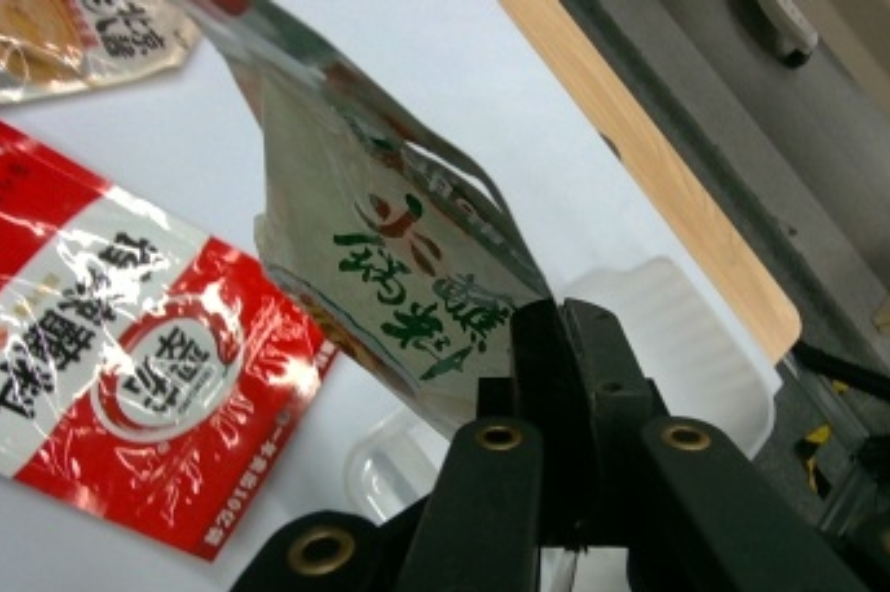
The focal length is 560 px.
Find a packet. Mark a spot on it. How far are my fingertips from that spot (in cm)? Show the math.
Where the fingertips would meet: pixel (555, 342), depth ≈ 11.2 cm
Packet: pixel (148, 358), depth ≈ 30.3 cm
Forward = object depth - fingertip depth = 30.3 - 11.2 = 19.1 cm
Right of the fingertips ≈ -20.5 cm
Down from the fingertips ≈ 2.0 cm
Distance = sqrt(forward^2 + right^2 + down^2) = sqrt(19.1^2 + (-20.5)^2 + 2.0^2) = 28.1 cm
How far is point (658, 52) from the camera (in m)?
1.528
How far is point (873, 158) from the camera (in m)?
1.736
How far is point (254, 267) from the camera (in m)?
0.341
